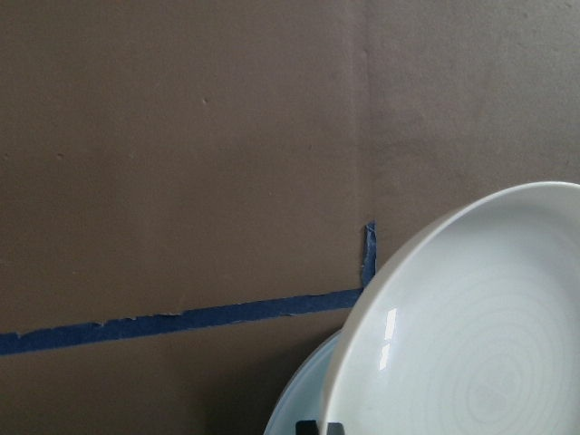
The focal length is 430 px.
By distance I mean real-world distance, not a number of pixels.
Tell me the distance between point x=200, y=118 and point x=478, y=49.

15.8 cm

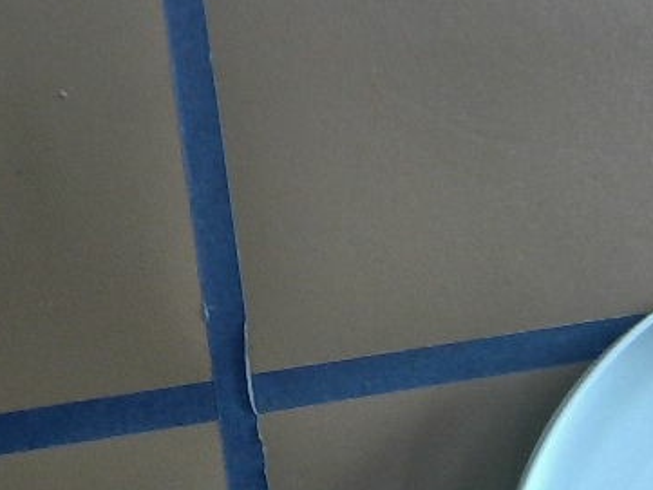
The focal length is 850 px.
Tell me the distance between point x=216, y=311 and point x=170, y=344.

1.4 cm

